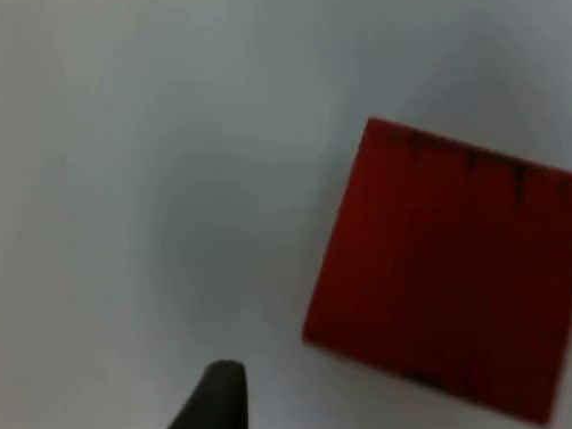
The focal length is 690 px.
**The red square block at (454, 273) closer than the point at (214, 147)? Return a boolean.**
True

